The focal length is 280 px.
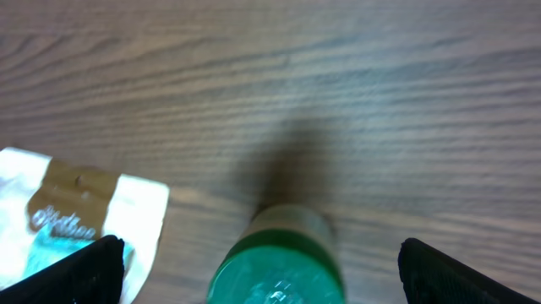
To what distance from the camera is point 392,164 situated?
19.0 centimetres

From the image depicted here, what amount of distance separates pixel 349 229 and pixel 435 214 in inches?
2.32

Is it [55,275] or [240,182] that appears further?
[240,182]

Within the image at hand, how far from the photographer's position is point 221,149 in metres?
0.211

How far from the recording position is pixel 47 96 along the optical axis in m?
0.237

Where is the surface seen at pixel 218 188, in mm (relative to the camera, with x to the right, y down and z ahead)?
(-39, 30, 213)

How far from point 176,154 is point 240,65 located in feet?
0.284

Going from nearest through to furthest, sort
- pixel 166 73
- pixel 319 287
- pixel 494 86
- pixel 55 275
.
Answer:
pixel 55 275 < pixel 319 287 < pixel 494 86 < pixel 166 73

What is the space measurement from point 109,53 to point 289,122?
161 millimetres

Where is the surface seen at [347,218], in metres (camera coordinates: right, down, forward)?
(0.058, 0.049, 0.197)

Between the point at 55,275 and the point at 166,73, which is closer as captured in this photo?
the point at 55,275

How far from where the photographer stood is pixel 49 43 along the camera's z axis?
9.22 inches

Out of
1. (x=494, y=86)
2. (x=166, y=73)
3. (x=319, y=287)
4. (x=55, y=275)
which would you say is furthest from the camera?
(x=166, y=73)

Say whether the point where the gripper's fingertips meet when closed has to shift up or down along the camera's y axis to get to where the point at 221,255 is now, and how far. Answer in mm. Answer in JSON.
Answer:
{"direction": "down", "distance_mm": 48}

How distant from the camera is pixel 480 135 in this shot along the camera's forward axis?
180mm

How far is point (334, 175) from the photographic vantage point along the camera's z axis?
0.198 metres

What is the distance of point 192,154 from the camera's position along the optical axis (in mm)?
216

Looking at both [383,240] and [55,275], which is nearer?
[55,275]

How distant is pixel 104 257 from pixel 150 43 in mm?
185

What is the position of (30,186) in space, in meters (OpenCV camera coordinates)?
(-0.204, 0.030, 0.232)

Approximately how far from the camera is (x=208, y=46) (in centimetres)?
21.0

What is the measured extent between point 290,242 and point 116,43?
212mm

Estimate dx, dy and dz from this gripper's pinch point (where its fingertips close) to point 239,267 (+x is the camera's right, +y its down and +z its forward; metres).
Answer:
(-0.013, 0.017, 0.028)

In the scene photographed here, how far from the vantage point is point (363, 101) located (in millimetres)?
192

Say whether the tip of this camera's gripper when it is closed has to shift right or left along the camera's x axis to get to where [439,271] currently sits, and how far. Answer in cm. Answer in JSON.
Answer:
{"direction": "right", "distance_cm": 4.7}

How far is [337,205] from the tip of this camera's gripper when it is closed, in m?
0.115

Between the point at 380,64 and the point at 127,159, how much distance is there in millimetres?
209
